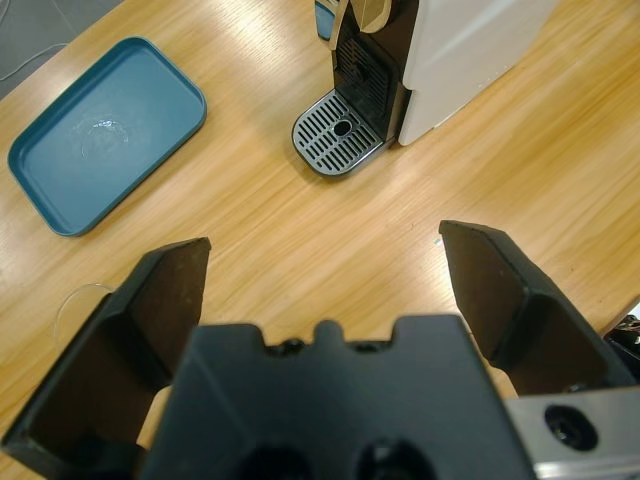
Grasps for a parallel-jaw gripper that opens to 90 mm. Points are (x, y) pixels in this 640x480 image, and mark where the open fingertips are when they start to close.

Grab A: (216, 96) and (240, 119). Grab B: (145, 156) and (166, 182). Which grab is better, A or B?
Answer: B

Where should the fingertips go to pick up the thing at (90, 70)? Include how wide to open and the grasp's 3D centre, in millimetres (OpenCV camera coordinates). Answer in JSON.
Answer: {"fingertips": [[45, 101], [71, 114]], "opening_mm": 51, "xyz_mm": [-348, -196, 375]}

